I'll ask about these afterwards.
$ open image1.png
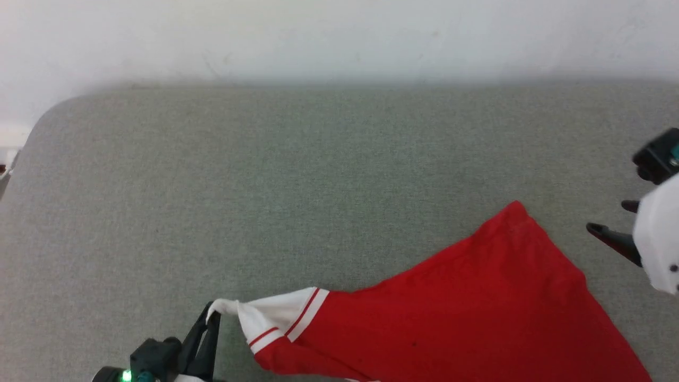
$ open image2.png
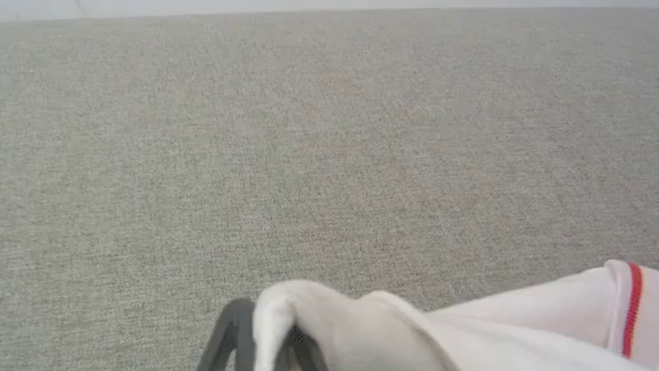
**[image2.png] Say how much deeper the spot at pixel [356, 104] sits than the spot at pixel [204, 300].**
Roughly 9.9 cm.

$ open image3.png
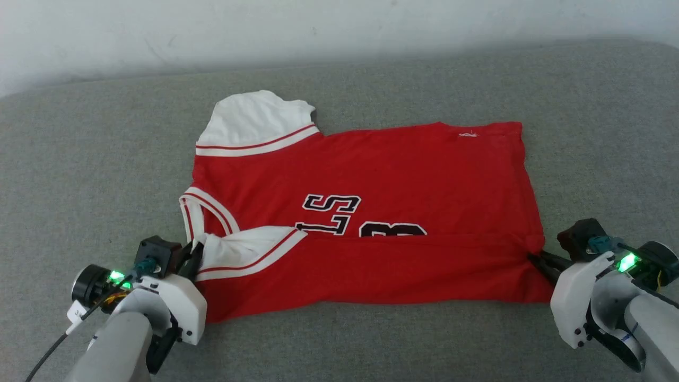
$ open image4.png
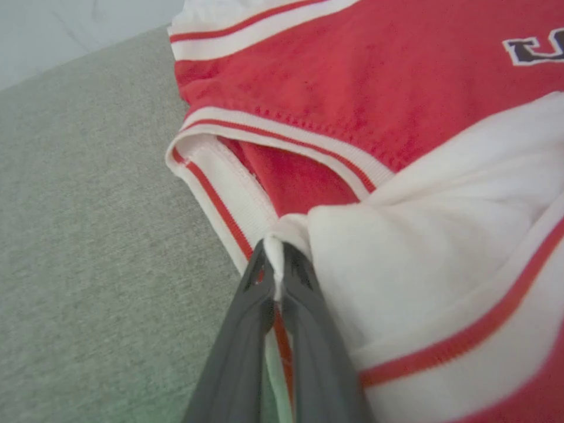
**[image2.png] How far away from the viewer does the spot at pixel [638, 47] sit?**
Roughly 33.2 cm.

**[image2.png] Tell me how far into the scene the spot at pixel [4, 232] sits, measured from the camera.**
Roughly 18.9 cm.

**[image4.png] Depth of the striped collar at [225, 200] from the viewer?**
Roughly 11.3 cm.

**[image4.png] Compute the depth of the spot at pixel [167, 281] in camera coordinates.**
Roughly 10.4 cm.

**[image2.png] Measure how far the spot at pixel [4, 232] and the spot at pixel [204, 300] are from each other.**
Roughly 8.4 cm.

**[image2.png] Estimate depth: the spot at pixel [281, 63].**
Roughly 31.0 cm.

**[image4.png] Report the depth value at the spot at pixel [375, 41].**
Roughly 14.1 cm.

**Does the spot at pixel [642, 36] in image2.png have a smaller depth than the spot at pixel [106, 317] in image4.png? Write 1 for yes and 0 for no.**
0

